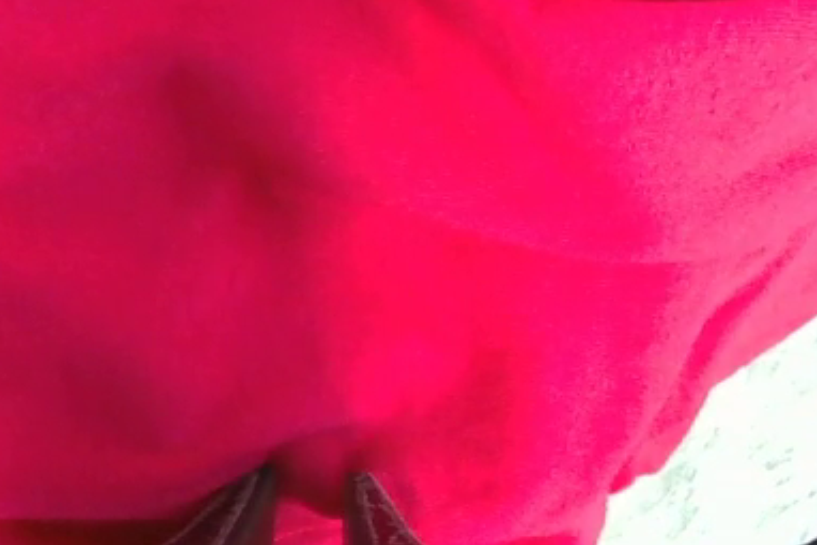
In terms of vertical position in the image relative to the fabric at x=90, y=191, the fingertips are further down.
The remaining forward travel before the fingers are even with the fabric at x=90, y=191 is 0.005m.
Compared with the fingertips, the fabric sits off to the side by 0.025m to the left.
